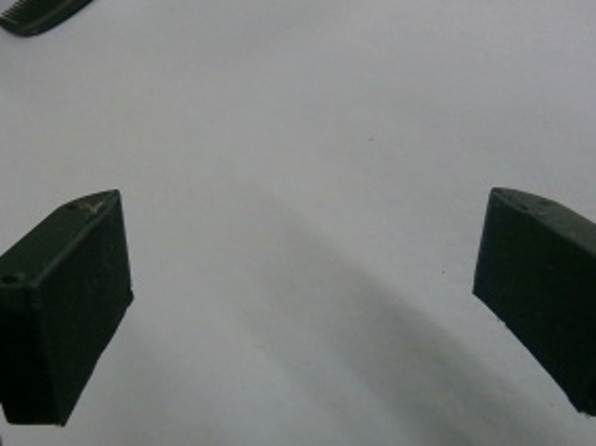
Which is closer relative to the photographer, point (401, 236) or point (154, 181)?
point (401, 236)

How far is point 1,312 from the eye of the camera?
65 millimetres

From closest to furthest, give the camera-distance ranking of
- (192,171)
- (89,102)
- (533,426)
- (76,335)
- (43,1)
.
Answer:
1. (76,335)
2. (533,426)
3. (192,171)
4. (89,102)
5. (43,1)

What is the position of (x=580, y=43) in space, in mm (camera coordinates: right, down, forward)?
(107, -68, 180)

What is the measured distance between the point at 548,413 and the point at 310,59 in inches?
6.19

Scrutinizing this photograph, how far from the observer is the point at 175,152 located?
7.41 inches

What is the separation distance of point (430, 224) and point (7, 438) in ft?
0.50

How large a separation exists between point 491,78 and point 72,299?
6.55 inches

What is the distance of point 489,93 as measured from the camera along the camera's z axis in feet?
0.57

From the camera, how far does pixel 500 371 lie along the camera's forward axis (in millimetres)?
123

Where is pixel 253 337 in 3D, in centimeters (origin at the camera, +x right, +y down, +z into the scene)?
(-1.4, 3.5, 14.0)

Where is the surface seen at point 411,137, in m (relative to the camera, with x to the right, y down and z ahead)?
(0.041, -0.031, 0.170)

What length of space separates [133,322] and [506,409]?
114 millimetres

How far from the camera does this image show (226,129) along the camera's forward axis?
0.19 metres

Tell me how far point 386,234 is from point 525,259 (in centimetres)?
6.3

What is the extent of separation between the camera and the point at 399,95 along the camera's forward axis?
7.17 inches

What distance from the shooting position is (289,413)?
5.00 inches

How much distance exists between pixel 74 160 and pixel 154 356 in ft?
0.34

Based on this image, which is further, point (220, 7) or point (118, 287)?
point (220, 7)

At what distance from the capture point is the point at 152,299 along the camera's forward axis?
6.07 inches

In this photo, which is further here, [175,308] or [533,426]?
[175,308]

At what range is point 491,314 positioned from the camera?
13.1 centimetres

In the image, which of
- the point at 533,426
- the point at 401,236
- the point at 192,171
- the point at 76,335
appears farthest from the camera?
the point at 192,171
